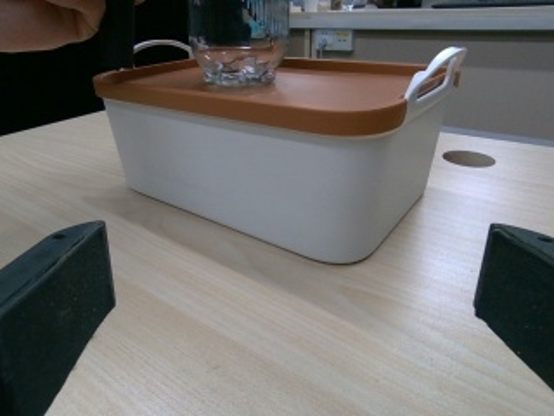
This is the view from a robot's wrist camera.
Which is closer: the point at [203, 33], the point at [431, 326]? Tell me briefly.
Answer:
Pretty sure it's the point at [431, 326].
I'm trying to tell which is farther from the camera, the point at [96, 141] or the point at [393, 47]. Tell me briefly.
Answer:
The point at [393, 47] is more distant.
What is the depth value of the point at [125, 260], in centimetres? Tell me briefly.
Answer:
Looks like 24.5cm.
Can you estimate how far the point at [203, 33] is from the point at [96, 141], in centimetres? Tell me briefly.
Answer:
Roughly 27.1cm in a straight line.
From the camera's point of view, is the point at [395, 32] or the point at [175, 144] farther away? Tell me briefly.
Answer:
The point at [395, 32] is more distant.
